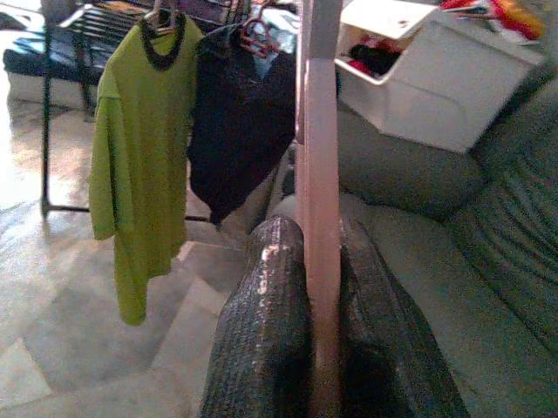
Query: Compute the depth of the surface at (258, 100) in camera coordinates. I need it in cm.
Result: The surface at (258, 100) sits about 54.5 cm away.
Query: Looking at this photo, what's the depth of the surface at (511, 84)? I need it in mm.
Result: About 871 mm.
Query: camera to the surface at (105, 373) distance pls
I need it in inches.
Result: It's roughly 30.2 in from the lens.
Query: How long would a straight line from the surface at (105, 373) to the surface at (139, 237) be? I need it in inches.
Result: Somewhere around 14.7 in.
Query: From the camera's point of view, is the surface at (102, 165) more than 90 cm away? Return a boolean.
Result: false
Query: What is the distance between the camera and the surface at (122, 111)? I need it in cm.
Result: It's about 47.1 cm away.
